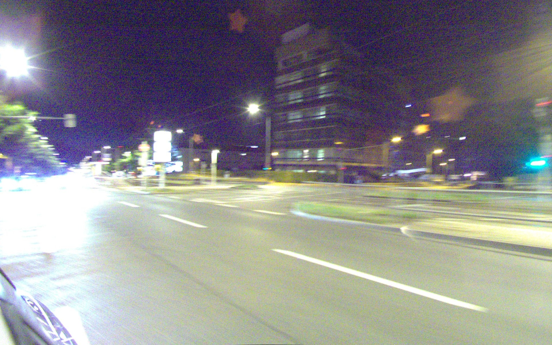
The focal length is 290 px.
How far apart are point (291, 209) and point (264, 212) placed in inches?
60.3

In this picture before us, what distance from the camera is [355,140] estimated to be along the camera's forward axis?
5523cm

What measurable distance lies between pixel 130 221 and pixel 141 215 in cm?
121

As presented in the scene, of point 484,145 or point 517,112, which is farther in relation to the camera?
point 484,145

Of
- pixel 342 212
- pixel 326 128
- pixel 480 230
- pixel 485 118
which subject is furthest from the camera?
pixel 326 128

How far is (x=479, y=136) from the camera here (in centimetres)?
3495

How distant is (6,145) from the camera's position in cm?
3121

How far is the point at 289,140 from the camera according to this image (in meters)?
57.8

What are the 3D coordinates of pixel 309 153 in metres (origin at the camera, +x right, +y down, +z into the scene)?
(7.21, -3.35, 55.23)

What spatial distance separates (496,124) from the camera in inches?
1355

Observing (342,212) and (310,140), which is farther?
(310,140)

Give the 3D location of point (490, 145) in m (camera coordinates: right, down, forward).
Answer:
(25.82, -3.02, 33.86)

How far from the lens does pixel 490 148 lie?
33548mm

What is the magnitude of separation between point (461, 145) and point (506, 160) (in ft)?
32.6

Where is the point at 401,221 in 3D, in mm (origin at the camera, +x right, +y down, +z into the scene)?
(3309, 1236, 7328)

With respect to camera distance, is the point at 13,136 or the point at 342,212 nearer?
the point at 342,212

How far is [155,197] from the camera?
18.1m

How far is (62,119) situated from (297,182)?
3527 cm

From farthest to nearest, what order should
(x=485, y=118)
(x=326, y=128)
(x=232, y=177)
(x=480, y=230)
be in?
(x=232, y=177) > (x=326, y=128) > (x=485, y=118) > (x=480, y=230)

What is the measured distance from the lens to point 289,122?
191 ft

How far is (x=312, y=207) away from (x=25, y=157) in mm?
69452

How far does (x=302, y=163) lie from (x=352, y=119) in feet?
40.9

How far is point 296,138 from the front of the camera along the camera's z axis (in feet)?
190
